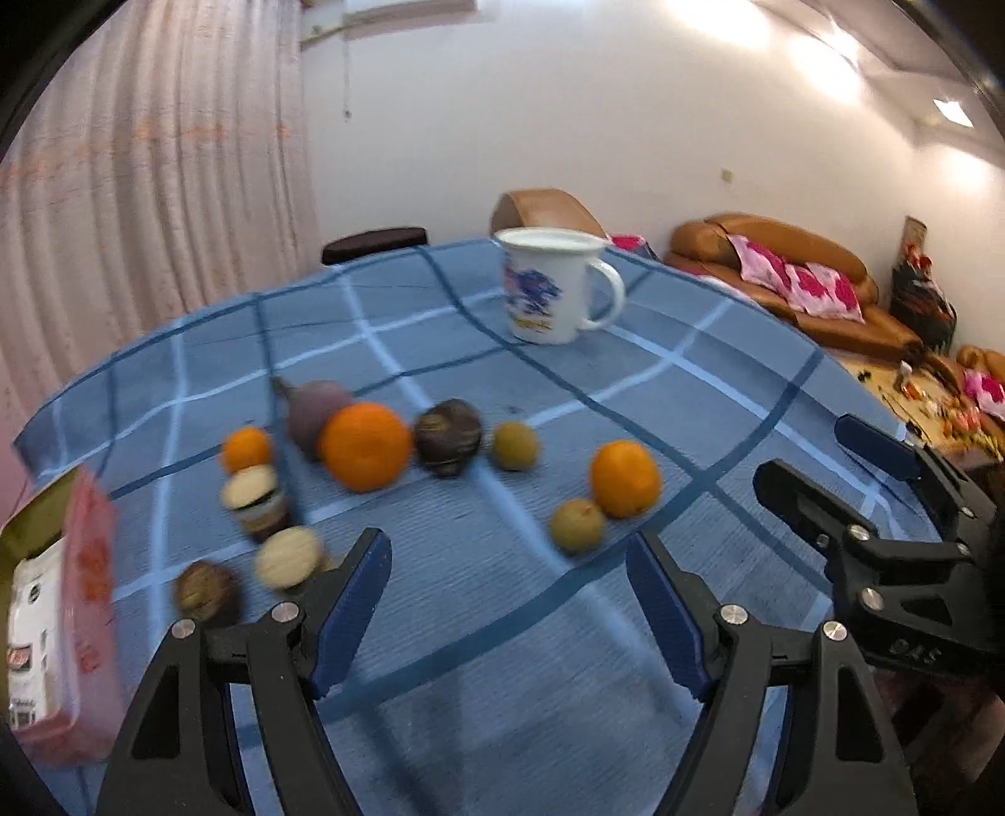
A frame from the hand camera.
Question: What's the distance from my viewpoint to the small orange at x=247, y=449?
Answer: 0.195 m

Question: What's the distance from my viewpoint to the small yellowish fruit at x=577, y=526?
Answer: 0.164 m

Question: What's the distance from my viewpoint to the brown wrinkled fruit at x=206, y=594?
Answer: 0.124 m

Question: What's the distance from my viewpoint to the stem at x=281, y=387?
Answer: 0.205 m

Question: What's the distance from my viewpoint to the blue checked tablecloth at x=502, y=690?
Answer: 0.123 m

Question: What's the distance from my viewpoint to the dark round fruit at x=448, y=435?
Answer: 0.208 m

